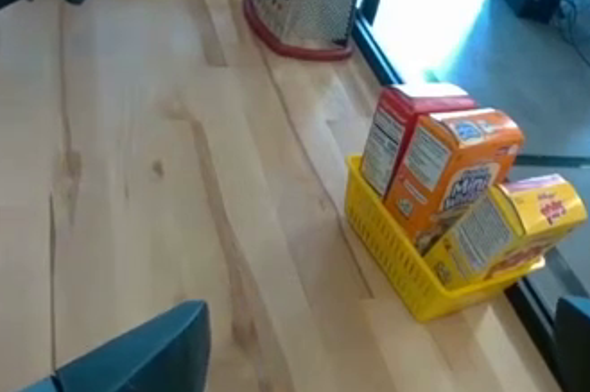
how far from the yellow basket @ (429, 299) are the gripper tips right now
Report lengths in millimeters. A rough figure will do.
335
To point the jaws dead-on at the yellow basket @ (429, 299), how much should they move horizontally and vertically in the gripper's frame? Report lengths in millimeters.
56 to the right and 148 down
